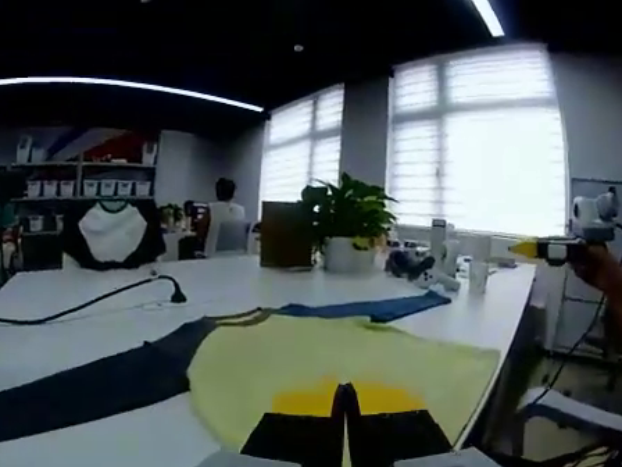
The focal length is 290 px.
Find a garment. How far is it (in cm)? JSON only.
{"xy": [103, 238], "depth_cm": 84.1}
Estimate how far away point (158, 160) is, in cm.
417.2
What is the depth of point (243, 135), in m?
4.775
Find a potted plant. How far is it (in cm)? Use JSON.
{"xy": [349, 214], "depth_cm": 106.2}
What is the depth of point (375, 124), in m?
2.904
